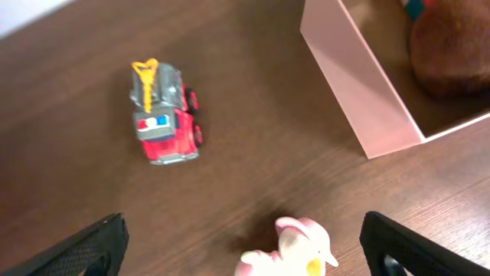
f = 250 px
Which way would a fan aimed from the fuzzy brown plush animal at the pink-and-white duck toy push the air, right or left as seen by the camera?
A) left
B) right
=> A
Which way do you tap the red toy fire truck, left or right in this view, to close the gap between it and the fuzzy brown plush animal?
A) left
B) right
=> B
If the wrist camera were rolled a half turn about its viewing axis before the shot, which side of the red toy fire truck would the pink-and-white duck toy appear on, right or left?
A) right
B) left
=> B
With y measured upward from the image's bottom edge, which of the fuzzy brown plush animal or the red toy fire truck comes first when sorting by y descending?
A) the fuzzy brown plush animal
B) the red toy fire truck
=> A
